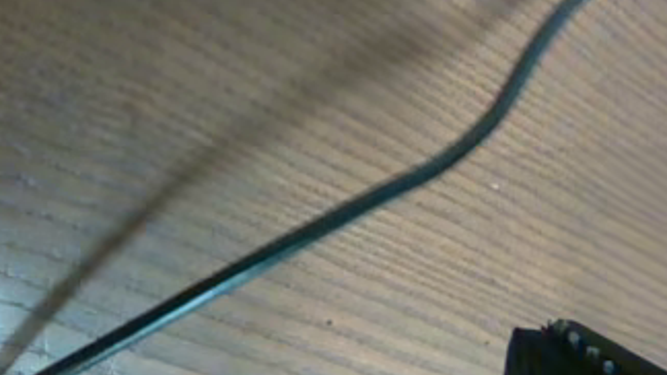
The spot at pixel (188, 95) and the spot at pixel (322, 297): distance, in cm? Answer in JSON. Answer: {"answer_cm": 6.9}
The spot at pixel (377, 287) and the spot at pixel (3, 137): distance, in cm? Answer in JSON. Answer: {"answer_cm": 11.0}
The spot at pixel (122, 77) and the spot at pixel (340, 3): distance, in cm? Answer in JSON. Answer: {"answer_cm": 5.8}
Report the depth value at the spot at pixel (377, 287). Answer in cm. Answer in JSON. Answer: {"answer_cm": 19.6}
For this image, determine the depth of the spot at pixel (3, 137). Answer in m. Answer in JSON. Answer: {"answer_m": 0.132}
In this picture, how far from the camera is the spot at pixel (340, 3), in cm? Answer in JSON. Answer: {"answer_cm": 16.6}
